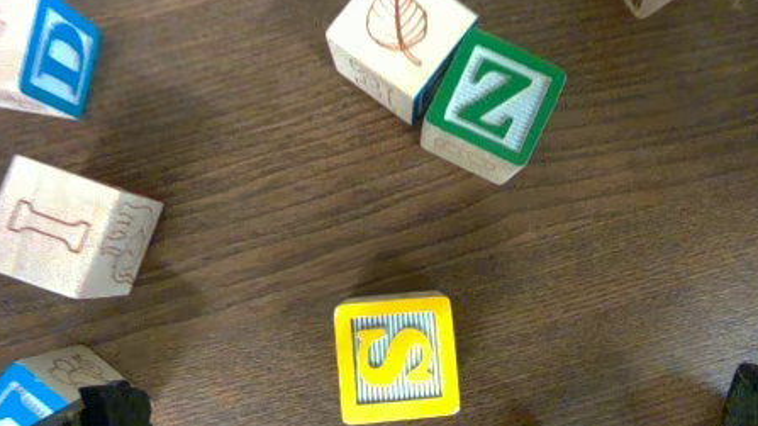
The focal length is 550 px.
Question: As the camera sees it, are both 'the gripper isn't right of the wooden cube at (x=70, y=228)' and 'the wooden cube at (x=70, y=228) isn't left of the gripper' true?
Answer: No

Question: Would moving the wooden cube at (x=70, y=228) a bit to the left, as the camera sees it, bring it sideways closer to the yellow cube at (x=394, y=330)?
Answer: No

